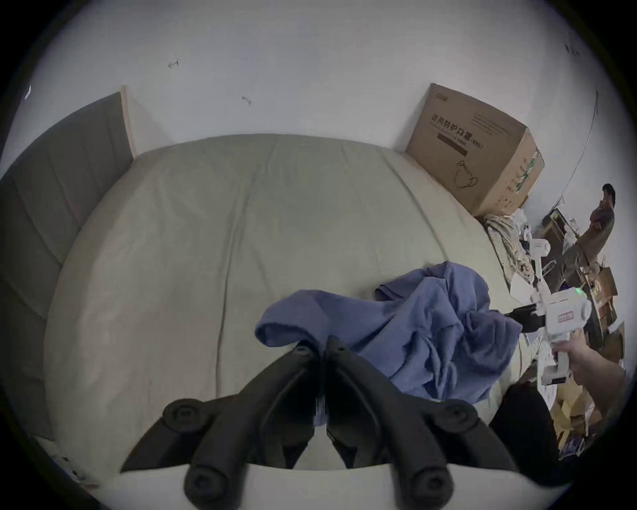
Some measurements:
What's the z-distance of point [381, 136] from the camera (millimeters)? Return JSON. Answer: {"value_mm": 875}
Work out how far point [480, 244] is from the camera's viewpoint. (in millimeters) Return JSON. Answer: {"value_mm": 501}
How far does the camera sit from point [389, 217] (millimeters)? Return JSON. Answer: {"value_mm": 457}
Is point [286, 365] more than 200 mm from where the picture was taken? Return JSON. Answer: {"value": false}
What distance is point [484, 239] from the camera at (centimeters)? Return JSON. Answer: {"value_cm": 53.7}
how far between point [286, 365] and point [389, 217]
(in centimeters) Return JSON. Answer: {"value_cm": 45.4}
